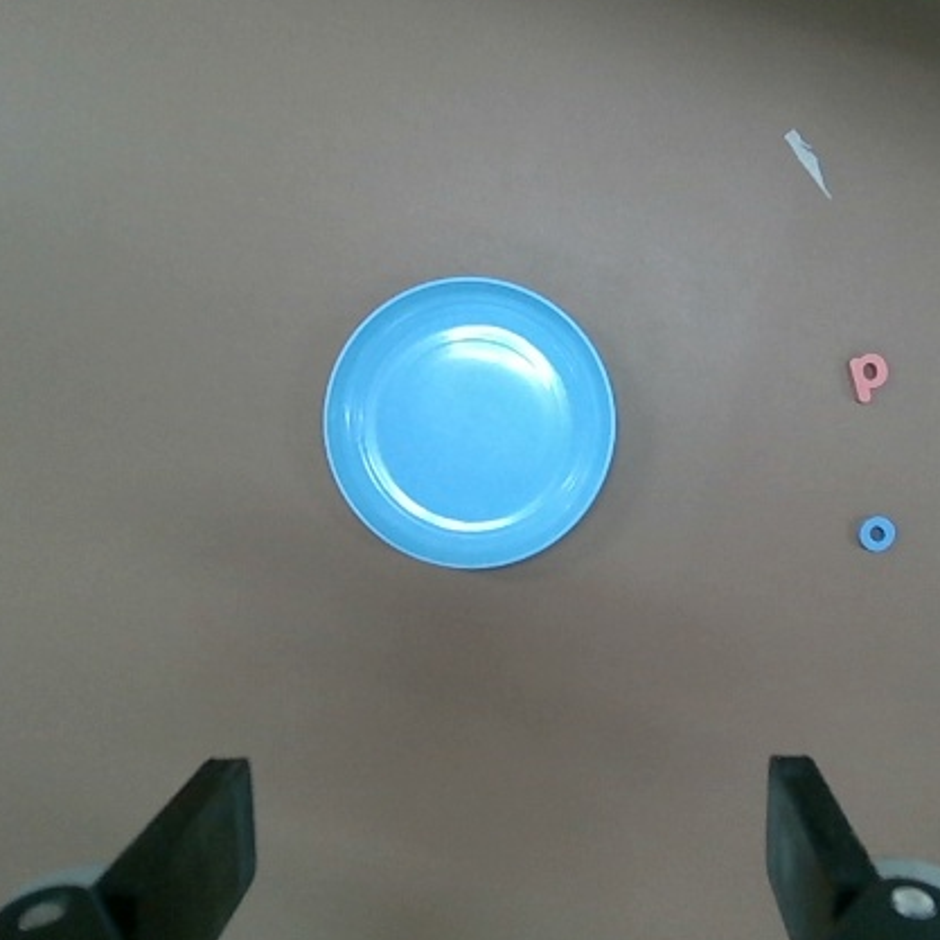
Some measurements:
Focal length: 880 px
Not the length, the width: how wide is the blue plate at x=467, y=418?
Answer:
roughly 7.8 inches
